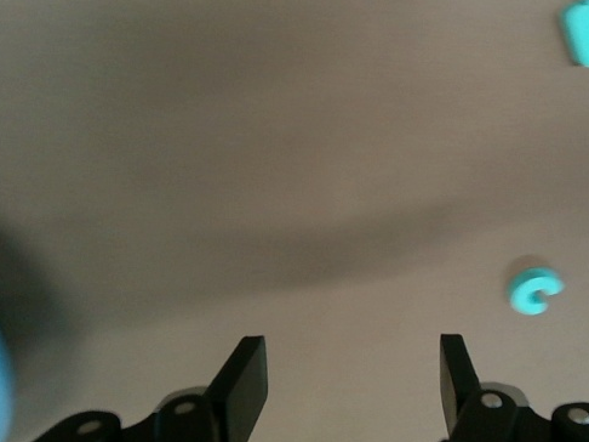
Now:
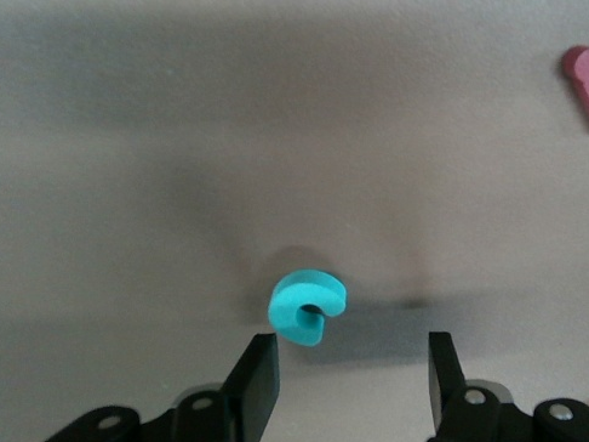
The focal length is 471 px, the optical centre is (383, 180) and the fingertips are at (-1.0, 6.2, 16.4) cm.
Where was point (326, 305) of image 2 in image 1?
[548, 288]
